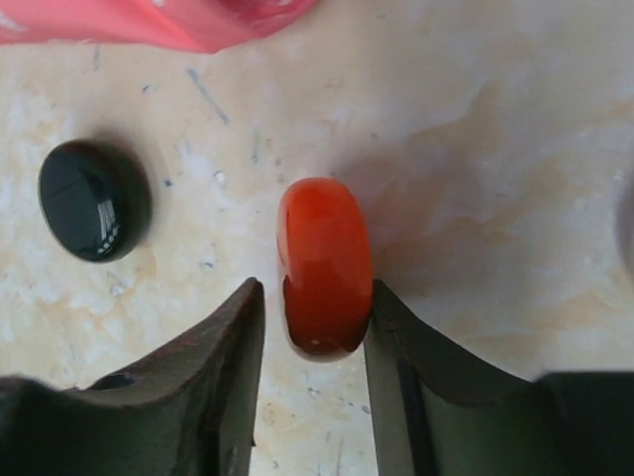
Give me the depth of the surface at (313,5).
It's roughly 13.7 cm from the lens.
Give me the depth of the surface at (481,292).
It's roughly 13.5 cm from the lens.
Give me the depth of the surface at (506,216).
It's roughly 12.6 cm from the lens.
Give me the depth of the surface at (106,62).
It's roughly 18.3 cm from the lens.
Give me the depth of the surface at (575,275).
It's roughly 12.2 cm from the lens.
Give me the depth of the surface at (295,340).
It's roughly 12.1 cm from the lens.
